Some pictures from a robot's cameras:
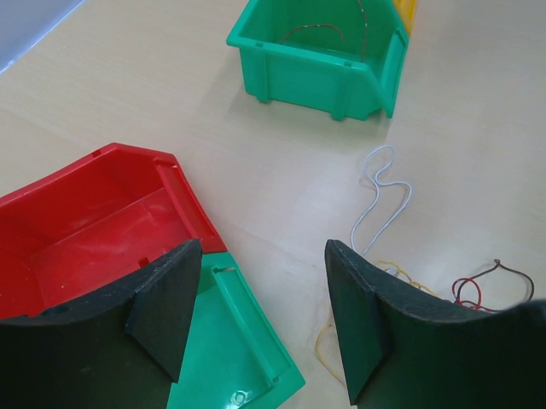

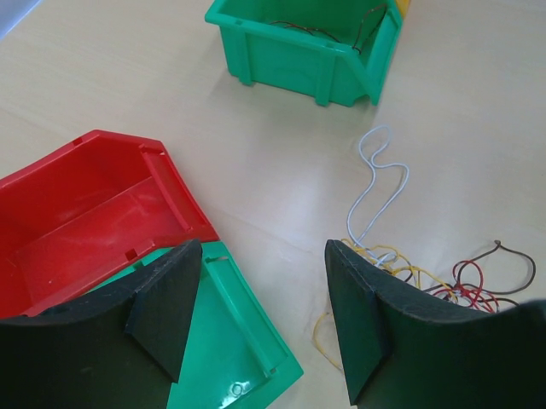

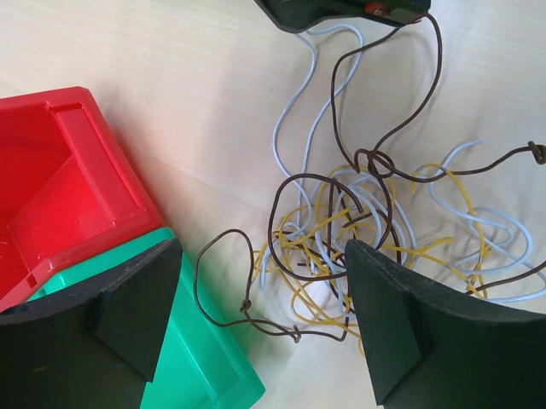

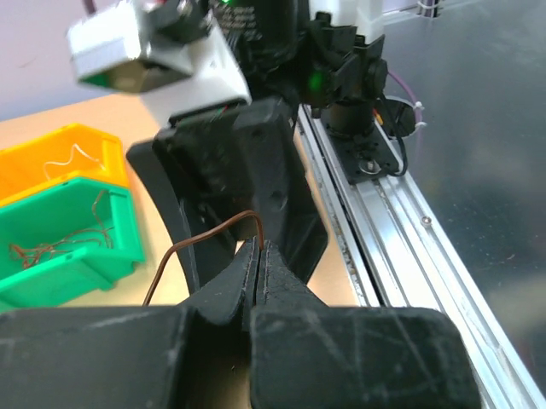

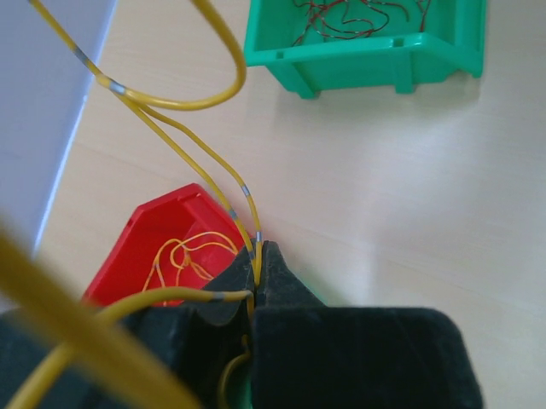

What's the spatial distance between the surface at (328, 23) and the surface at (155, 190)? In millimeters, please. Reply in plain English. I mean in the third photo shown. I'd say 165 millimeters.
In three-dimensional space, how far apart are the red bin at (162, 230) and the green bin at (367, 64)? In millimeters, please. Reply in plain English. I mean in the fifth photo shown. Straight line: 244 millimeters.
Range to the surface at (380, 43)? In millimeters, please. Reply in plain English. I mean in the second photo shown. Maybe 338 millimeters.
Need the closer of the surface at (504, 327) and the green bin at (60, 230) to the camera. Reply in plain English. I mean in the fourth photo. The surface at (504, 327) is in front.
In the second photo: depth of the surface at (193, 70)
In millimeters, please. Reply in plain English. I'd say 392 millimeters.
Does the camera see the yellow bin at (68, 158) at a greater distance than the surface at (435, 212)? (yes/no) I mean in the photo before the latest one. yes
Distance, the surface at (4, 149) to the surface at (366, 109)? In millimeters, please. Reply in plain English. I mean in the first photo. Straight line: 412 millimeters.
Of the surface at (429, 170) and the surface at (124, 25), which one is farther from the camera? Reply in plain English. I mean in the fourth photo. The surface at (429, 170) is further away.
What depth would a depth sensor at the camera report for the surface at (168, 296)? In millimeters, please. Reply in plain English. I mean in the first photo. The surface at (168, 296) sits about 101 millimeters away.
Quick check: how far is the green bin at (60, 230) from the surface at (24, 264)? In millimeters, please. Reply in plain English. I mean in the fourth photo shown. My estimate is 59 millimeters.
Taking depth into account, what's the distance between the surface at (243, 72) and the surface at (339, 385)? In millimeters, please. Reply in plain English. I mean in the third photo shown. It comes to 212 millimeters.
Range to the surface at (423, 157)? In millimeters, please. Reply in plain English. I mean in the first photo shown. I'd say 356 millimeters.
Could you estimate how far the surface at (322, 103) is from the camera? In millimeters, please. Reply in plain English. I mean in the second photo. The depth is 358 millimeters.
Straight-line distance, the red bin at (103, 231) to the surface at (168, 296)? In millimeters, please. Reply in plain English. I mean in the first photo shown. I'd say 267 millimeters.
